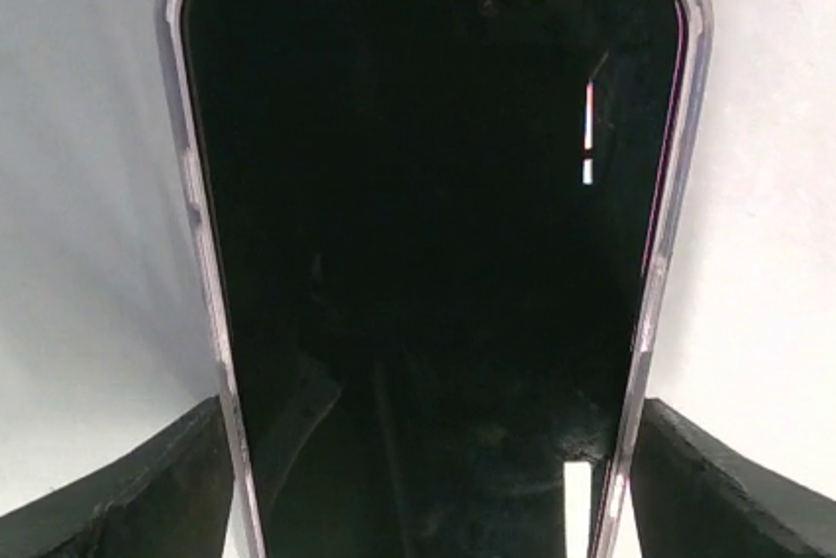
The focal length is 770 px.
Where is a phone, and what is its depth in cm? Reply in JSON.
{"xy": [434, 122], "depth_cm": 11.1}
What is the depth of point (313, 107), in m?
0.110
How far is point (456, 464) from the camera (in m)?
0.145
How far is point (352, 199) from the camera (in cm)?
11.7
